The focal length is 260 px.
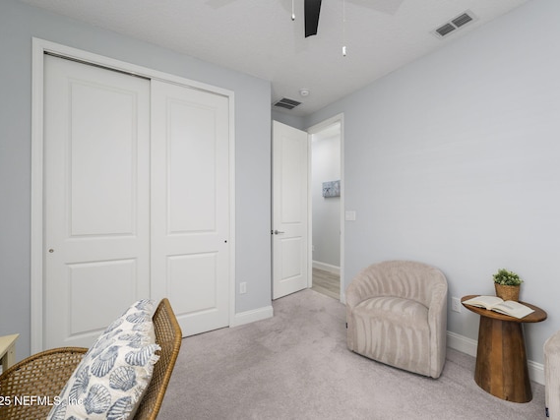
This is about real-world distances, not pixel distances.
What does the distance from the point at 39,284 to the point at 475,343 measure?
3.43 meters

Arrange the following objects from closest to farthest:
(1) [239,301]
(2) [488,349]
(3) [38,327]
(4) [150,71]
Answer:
(2) [488,349], (3) [38,327], (4) [150,71], (1) [239,301]

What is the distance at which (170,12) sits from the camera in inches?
79.0

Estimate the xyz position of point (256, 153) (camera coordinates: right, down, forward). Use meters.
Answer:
(-0.26, -0.63, 2.95)

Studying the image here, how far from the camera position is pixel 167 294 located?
251 cm

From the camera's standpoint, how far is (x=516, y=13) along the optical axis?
6.11 feet

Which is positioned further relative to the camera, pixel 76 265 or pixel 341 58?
pixel 341 58

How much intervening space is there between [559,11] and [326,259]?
4.34m

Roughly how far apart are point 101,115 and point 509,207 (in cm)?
331

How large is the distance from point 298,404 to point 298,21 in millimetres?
2724

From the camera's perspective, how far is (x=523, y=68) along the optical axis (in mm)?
1840

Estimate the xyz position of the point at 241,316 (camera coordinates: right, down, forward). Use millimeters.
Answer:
(-403, 1133, 2815)

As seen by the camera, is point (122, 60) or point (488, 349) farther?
point (122, 60)

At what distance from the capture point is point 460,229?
2202 millimetres

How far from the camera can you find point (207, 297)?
2.69m

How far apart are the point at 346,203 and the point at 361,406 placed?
2.23 m

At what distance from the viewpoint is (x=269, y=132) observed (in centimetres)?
305

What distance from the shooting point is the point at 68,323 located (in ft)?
6.94

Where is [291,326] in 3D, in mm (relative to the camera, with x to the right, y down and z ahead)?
(130, 1216, 2744)

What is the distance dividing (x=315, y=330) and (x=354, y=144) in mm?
2203

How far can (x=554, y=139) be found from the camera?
170cm

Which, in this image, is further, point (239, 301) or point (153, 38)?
point (239, 301)

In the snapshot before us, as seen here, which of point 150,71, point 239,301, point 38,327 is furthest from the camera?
point 239,301
